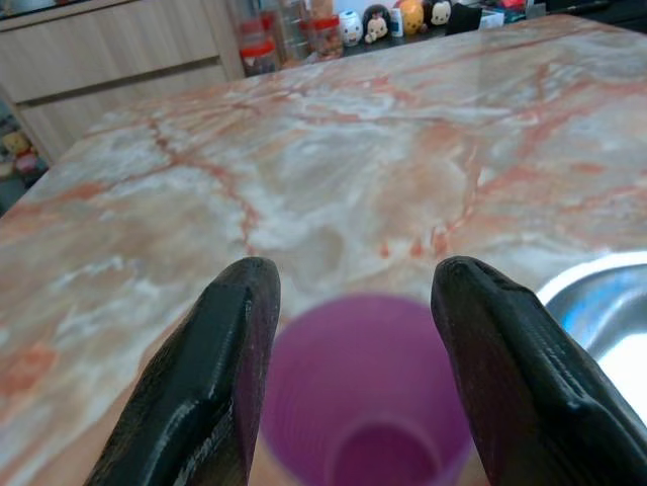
Prompt: Between the surface at (444,330) and the surface at (359,155), how far is it? Tell me briefly.
Response: Close to 0.37 m.

Prompt: is the camera less than 0.8 m away from the surface at (329,111)
Return a boolean.
Response: true

Prompt: Give the depth of the surface at (583,102) relative to the camera. Tell me briefly.
Response: Maybe 0.45 m.

Prompt: Can you measure the surface at (394,113) to the surface at (417,138)? Tell me briefly.
Response: Straight line: 0.08 m.

Prompt: Please determine how far apart the surface at (329,111) and the surface at (500,313) are. Tell me briefly.
Response: ~0.54 m

Prompt: Roughly how much farther back than the surface at (444,330) is the surface at (417,138)? Tell me briefly.
Response: My estimate is 0.36 m.

Prompt: Range to the surface at (394,113)? Tell me briefly.
Response: Maybe 0.52 m.

